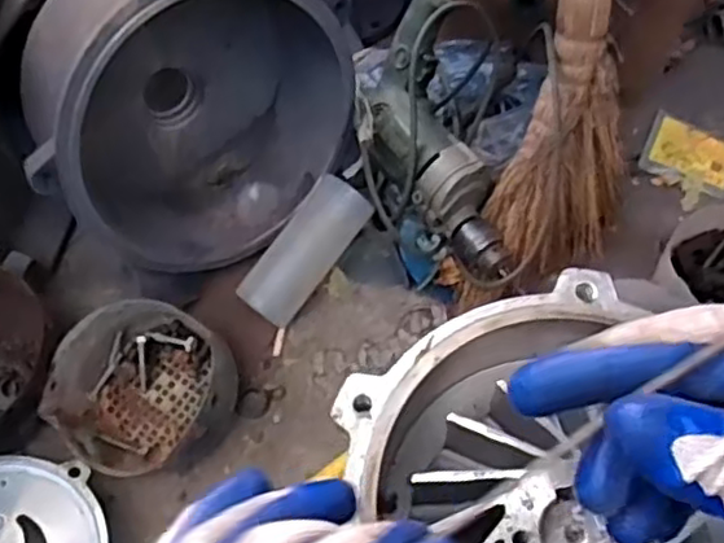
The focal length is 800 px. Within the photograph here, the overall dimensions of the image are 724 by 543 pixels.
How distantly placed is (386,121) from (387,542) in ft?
2.127

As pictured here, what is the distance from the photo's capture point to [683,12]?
0.862 meters

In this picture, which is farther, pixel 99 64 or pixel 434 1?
pixel 434 1

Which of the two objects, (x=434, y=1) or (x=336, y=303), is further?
(x=336, y=303)

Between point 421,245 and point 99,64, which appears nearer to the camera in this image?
point 99,64

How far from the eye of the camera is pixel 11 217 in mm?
881

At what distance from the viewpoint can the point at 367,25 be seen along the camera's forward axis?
1083 millimetres

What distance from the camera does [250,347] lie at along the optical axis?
0.873m

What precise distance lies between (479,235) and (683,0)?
334 mm

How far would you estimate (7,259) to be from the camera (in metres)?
0.869

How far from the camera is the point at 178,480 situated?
0.818 meters

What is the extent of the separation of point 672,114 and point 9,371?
834mm

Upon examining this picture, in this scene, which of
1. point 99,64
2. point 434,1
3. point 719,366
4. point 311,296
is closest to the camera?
point 719,366

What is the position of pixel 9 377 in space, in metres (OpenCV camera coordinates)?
(-0.371, 0.112, 0.854)

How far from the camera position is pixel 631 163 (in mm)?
965

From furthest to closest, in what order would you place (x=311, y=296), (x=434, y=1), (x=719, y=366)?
(x=311, y=296) > (x=434, y=1) > (x=719, y=366)

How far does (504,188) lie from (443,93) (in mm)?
179

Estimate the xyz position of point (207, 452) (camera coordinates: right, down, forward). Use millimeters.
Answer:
(-157, 185, 823)

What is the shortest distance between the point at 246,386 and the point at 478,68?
43.1cm

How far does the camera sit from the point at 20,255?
0.874m

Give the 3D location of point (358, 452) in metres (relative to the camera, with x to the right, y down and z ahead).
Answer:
(-0.002, 0.080, 0.353)

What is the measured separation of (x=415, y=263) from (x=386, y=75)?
0.678ft

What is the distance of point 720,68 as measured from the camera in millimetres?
1043
